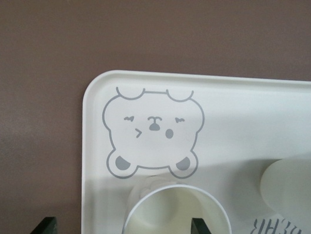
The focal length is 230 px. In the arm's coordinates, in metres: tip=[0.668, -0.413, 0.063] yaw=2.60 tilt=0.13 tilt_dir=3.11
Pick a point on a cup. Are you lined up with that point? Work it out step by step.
Cup: pixel (174, 233)
Spot straight below the gripper: (123, 230)
Offset right in the image ≈ 0.051 m
Offset up in the image ≈ -0.025 m
Image right, in the arm's axes = (cos(yaw), sin(yaw)) = (cos(2.60), sin(2.60)) = (-0.857, 0.516)
Image up, in the arm's axes = (-sin(yaw), cos(yaw)) = (-0.516, -0.857)
Move = offset right × image right + offset up × image up = 0.051 × (-0.857, 0.516) + (-0.025) × (-0.516, -0.857) = (-0.031, 0.048) m
New position = tip + move = (0.668, -0.413) + (-0.031, 0.048) = (0.637, -0.365) m
Length of the move = √((-0.031)² + 0.048²) = 0.057 m
Lined up (within 0.02 m)? 0.057 ≥ 0.02, so no
